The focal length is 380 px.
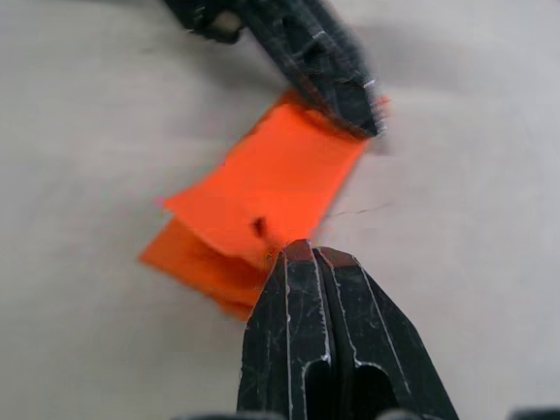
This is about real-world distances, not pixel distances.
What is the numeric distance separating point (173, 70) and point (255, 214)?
0.076 meters

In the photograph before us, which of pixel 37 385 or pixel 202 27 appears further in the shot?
pixel 202 27

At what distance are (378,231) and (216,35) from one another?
9.5cm

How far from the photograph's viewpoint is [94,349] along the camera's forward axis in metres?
0.089

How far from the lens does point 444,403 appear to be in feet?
0.168

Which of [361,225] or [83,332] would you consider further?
[361,225]

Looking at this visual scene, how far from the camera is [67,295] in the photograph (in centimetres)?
9.6

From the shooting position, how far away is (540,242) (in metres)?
0.120

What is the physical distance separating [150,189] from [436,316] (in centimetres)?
9.0

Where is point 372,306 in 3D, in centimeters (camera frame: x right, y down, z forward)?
(1.6, 1.7, 6.7)

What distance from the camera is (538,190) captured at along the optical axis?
0.133 m

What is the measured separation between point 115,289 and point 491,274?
0.107 meters

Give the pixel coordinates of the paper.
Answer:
[268,188]

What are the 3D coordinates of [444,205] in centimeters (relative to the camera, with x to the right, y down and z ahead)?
(5.5, -0.2, 12.4)

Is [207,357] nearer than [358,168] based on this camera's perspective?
Yes

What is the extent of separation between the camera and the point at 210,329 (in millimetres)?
96

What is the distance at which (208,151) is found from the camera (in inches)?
5.09

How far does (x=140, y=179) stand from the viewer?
0.118m
